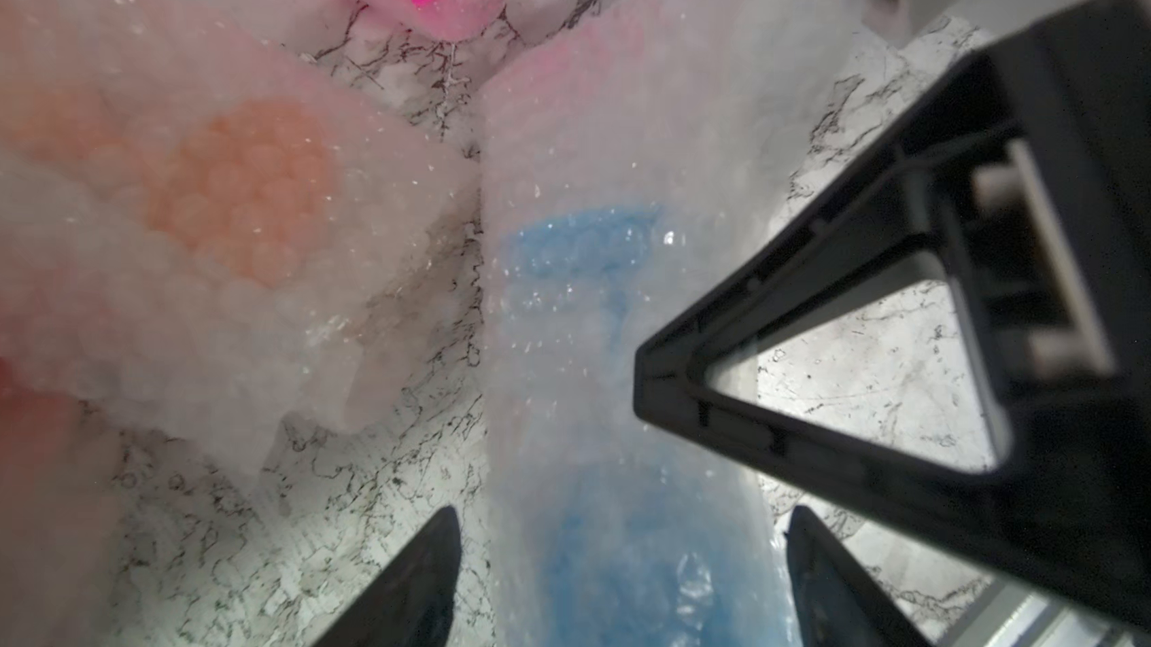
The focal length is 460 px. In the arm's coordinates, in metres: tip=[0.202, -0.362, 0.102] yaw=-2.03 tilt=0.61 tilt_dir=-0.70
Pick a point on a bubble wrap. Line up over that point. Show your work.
Bubble wrap: at (198, 219)
Where the gripper would land: (577, 432)
Gap right in the image: about -0.096 m
Gap up in the image: about 0.063 m
Image right, in the arm's axes = (cos(yaw), sin(yaw)) = (cos(-2.03), sin(-2.03)) = (-0.443, -0.896)
Image up, in the arm's axes = (-sin(yaw), cos(yaw)) = (0.896, -0.443)
Move = gap right * image right + gap up * image up = -0.096 * (-0.443, -0.896) + 0.063 * (0.896, -0.443) = (0.099, 0.058) m
Goal = tip + move = (0.202, -0.362) + (0.099, 0.058) = (0.301, -0.304) m
Length of the move = sqrt(0.099^2 + 0.058^2) = 0.115 m
Already lined up (within 0.02 m)? 0.115 >= 0.02, so no
